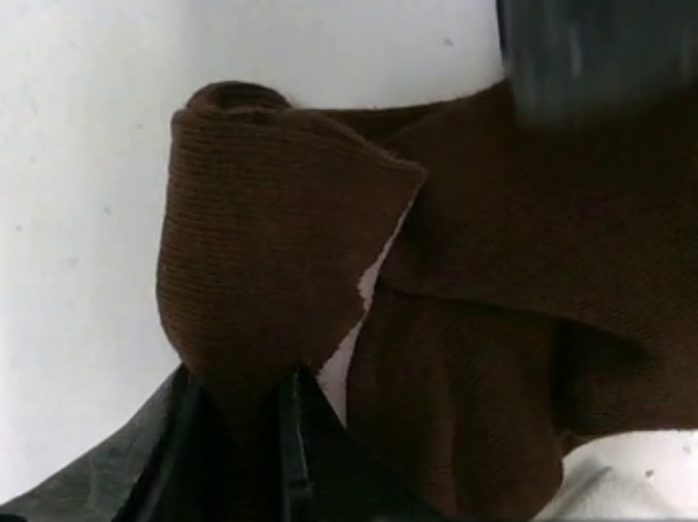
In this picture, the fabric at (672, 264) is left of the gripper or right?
right
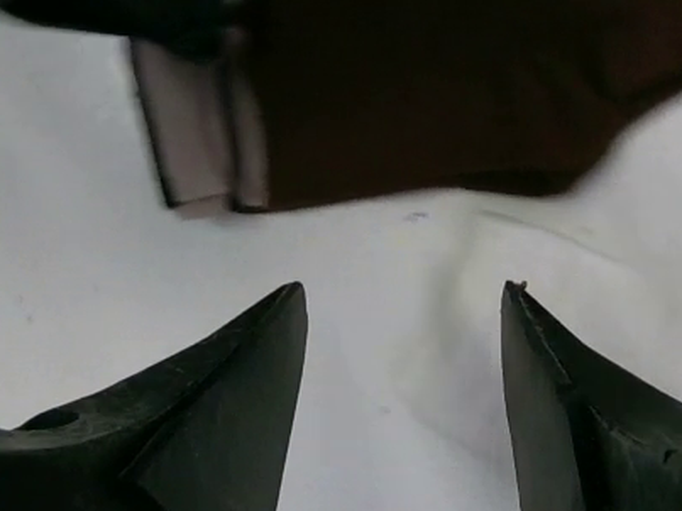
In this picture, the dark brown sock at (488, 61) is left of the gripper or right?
right
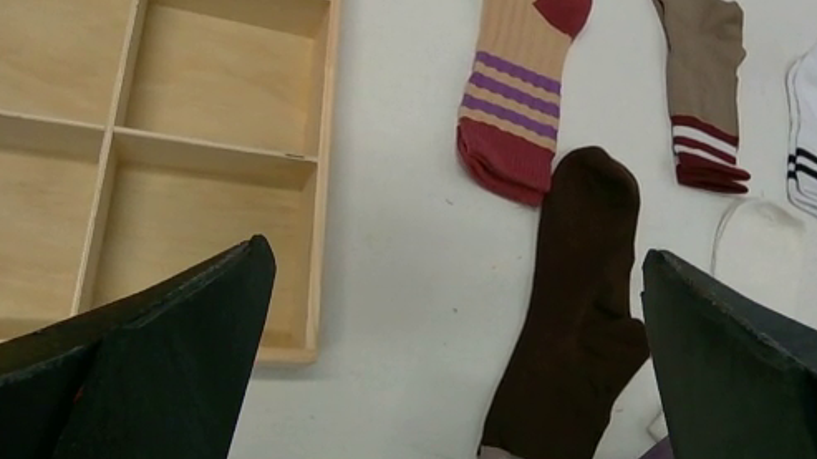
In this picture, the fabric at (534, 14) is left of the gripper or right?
right
